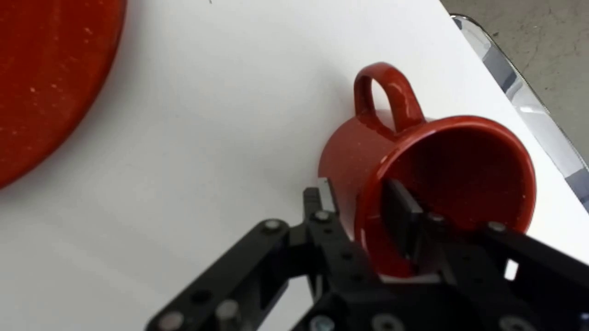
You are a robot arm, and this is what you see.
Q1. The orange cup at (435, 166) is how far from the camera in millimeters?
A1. 206 mm

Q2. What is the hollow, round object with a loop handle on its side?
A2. It is a mug.

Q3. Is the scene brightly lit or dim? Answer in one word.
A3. Bright

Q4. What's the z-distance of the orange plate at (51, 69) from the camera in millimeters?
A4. 159 mm

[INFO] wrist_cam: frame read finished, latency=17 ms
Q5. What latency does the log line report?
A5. The log line reports a latency of 17 ms.

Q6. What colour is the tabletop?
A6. The tabletop is white.

